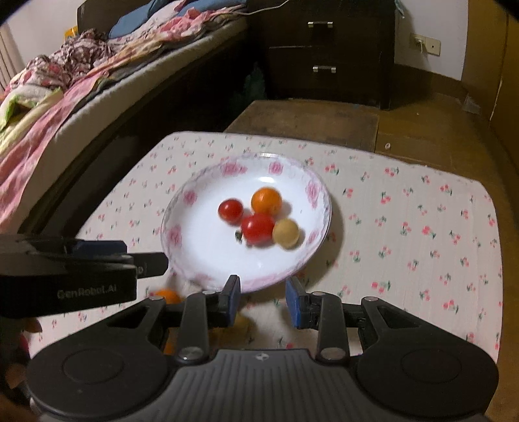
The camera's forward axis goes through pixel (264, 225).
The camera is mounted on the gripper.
Using the camera axes x forward, y left, z up, what are the x, y, z coordinates of the dark drawer chest in inches? 28.3, -10.7, 26.4
